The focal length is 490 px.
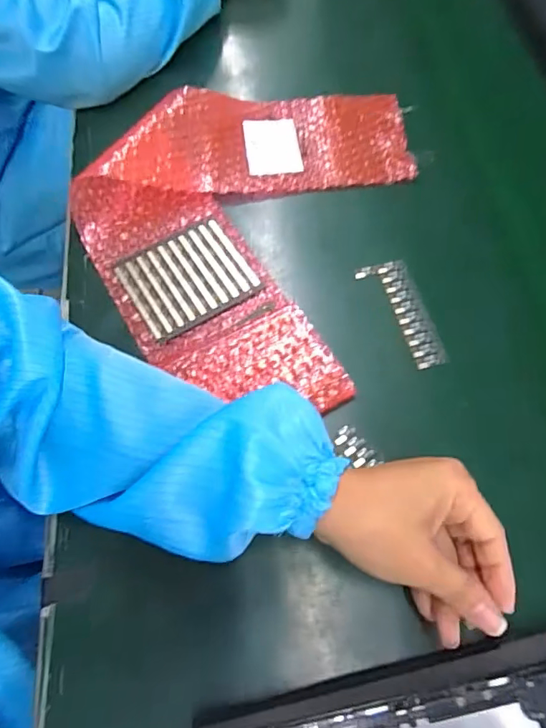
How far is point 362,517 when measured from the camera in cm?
24.5

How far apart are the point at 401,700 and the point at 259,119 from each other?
1.582 ft

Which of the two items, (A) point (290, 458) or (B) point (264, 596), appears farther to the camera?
(B) point (264, 596)

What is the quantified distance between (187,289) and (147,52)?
0.842 feet

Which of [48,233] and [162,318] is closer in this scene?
[162,318]

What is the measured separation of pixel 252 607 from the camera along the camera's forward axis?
1.031 ft

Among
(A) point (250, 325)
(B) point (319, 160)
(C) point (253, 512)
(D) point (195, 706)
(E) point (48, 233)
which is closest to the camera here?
(C) point (253, 512)

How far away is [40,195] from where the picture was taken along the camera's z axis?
681mm

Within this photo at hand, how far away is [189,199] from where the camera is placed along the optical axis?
43.3 cm

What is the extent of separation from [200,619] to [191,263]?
266mm

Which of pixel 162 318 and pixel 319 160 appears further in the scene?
pixel 319 160

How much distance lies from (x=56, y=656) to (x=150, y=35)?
0.519 metres

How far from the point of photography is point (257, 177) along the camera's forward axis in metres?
0.443

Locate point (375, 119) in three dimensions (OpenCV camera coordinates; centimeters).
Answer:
(10.0, -23.9, 47.4)

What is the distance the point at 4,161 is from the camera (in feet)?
2.132

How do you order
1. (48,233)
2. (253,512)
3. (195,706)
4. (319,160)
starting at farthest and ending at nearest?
(48,233), (319,160), (195,706), (253,512)

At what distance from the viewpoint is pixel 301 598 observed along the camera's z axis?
313 millimetres

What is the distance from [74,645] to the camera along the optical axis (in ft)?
1.003

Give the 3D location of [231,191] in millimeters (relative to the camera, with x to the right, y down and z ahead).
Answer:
(-38, -155, 436)

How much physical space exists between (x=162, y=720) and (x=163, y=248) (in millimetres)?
335

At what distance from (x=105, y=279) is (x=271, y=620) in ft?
0.946

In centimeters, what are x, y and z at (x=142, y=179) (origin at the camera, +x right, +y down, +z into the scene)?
(-11.2, -15.8, 41.7)

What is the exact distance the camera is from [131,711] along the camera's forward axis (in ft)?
0.962
